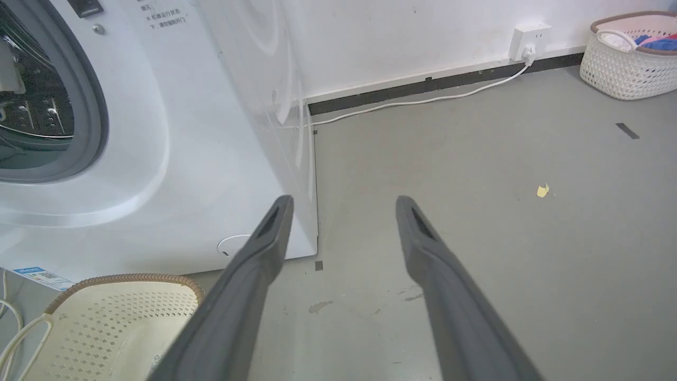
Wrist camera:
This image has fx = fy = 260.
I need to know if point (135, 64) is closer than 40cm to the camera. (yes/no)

yes

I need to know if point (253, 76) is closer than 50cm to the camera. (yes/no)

yes

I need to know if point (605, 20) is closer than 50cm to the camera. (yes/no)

no

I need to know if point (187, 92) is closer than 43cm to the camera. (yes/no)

yes

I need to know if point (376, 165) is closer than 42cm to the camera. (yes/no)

no

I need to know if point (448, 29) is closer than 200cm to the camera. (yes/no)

yes

